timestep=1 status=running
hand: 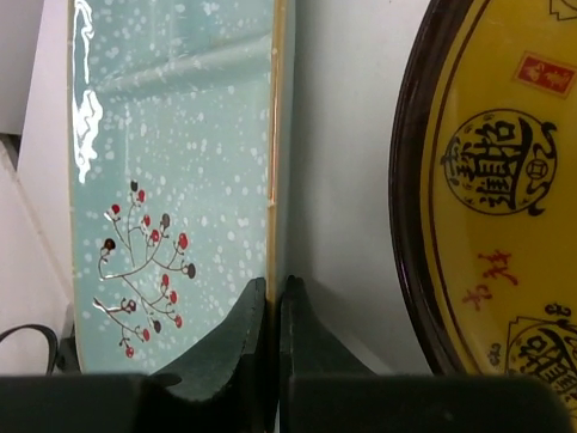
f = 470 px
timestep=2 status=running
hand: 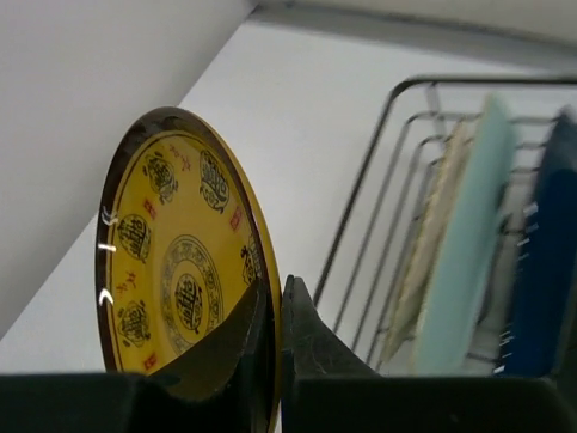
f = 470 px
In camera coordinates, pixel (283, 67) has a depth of 25 inches.
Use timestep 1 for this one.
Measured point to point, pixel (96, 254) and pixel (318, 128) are 5 inches apart.
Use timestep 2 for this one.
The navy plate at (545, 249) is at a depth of 10 inches.
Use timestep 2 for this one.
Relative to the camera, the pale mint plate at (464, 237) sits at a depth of 11 inches.
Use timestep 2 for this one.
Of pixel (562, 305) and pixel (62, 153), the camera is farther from pixel (62, 153).
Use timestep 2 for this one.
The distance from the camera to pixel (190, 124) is 7 inches.
